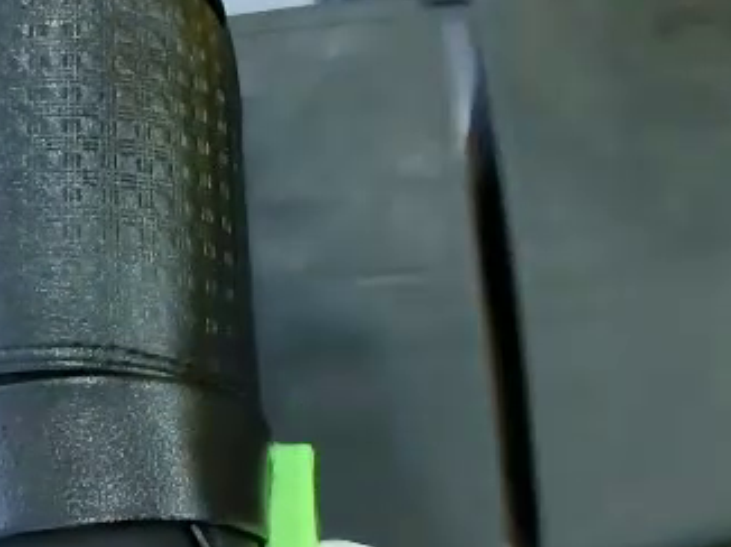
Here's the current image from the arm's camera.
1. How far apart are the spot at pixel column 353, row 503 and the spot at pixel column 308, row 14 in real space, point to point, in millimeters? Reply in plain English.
Measured point to point, the spot at pixel column 353, row 503 and the spot at pixel column 308, row 14 are 196mm apart.
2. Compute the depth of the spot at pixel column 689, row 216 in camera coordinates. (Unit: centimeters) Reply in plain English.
In this image, the depth of the spot at pixel column 689, row 216 is roughly 32.7cm.
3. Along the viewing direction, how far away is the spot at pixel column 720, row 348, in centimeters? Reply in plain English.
From where the picture was taken, the spot at pixel column 720, row 348 is about 32.9cm away.
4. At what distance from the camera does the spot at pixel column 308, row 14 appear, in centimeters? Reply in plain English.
The spot at pixel column 308, row 14 has a depth from the camera of 31.3cm.
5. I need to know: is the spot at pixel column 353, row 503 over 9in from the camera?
Yes.
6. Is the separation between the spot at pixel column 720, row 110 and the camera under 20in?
Yes.
